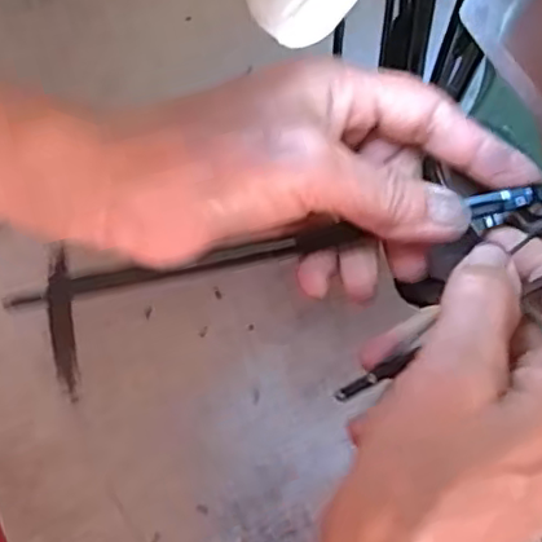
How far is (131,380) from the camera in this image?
30.7 centimetres

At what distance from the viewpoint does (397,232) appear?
244 millimetres

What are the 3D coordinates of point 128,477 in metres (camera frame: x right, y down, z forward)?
(-0.053, 0.075, 0.302)

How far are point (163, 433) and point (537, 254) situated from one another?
155 mm

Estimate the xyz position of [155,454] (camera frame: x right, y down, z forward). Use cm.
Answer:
(-4.3, 6.7, 30.3)

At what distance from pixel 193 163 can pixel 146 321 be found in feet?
0.359

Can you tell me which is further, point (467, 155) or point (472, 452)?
point (467, 155)

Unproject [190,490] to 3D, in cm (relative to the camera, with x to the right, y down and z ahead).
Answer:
(-2.9, 8.0, 30.0)

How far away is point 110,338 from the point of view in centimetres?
30.8

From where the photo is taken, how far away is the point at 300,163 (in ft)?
0.729

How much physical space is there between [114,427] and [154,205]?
11.4 centimetres

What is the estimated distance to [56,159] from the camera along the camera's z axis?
0.225 metres

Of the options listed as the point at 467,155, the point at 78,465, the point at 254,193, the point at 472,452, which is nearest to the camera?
the point at 472,452

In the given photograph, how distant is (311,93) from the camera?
23.4 centimetres

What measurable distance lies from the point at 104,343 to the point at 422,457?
149 millimetres

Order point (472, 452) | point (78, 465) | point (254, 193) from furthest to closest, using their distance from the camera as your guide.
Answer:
1. point (78, 465)
2. point (254, 193)
3. point (472, 452)

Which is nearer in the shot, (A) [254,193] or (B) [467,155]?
(A) [254,193]

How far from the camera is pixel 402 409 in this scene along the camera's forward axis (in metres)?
0.212

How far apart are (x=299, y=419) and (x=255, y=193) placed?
11.4 cm

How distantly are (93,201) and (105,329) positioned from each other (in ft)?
0.294

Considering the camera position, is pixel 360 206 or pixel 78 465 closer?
pixel 360 206

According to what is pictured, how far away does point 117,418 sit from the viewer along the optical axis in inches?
12.02

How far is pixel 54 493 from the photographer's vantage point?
0.299 meters
